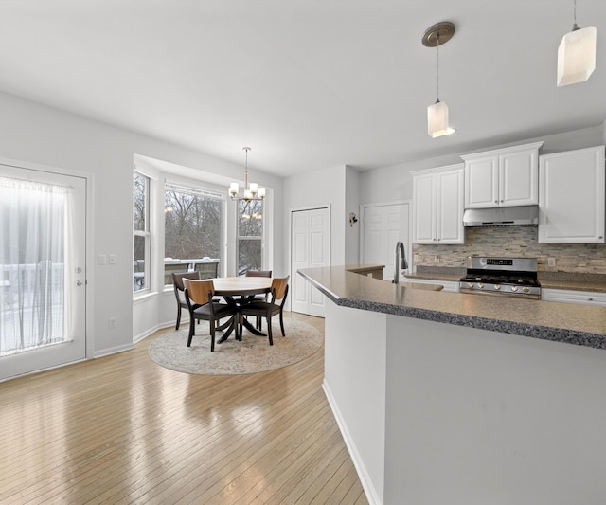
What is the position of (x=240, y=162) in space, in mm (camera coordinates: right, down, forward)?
(-1050, -1500, 4883)

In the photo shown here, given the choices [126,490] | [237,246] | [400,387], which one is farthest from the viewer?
[237,246]

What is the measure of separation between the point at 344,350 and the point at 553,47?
2.52 metres

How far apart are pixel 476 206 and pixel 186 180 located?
14.3 feet

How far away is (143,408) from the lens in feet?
7.30

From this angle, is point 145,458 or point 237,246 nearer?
point 145,458

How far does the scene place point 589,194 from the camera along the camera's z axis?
10.3 ft

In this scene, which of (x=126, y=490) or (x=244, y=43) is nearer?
(x=126, y=490)

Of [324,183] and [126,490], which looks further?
[324,183]

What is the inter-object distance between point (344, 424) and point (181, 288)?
9.97 ft

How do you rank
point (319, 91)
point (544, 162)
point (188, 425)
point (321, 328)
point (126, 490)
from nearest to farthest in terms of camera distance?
point (126, 490) → point (188, 425) → point (319, 91) → point (544, 162) → point (321, 328)

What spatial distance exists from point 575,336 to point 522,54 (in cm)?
230

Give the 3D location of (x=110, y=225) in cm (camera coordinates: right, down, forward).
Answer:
(-225, -31, 342)

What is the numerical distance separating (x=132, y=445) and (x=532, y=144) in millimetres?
4673

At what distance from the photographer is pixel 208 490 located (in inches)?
58.2

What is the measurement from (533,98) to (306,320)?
4010mm

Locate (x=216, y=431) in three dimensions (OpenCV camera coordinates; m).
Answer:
(-0.58, 1.19, 1.95)

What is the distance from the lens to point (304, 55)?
2148mm

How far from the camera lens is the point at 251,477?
156cm

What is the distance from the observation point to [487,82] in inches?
96.9

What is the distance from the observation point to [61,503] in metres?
1.40

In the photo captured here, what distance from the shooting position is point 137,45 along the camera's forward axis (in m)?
2.05

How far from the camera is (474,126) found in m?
3.35
